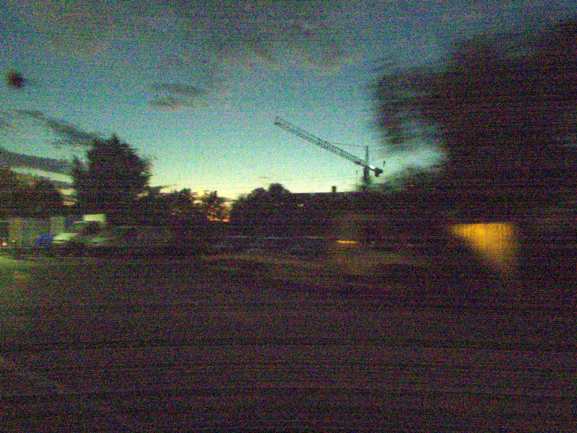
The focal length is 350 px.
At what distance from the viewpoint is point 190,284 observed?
1105cm

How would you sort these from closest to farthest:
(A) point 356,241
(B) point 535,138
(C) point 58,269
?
(B) point 535,138 → (A) point 356,241 → (C) point 58,269

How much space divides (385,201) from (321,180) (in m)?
14.4

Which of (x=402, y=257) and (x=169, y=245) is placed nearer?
(x=402, y=257)

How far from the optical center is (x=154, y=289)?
32.2 feet

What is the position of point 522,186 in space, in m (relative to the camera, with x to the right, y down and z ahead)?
(5.78, -0.70, 8.83)

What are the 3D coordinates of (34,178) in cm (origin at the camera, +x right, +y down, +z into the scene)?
(-2693, -392, 3728)

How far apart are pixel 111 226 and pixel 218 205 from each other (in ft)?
86.9

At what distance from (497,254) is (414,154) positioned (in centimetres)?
415

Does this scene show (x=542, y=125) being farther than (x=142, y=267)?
No

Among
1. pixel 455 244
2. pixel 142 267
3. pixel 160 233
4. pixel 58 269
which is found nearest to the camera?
pixel 455 244

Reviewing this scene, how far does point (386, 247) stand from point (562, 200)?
482cm

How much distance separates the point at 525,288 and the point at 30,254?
951 inches

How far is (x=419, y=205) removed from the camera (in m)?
11.4

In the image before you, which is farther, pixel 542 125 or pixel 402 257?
pixel 402 257

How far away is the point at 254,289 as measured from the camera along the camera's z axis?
10.1 metres

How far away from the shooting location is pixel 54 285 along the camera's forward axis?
32.7ft

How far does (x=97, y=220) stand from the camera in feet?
71.6

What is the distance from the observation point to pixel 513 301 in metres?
10.1

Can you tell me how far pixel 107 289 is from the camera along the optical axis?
9.51 m

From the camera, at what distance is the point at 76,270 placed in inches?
538

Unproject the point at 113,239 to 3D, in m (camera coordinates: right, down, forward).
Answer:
(-9.99, 1.25, 20.08)

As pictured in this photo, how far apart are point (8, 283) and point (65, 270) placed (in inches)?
134
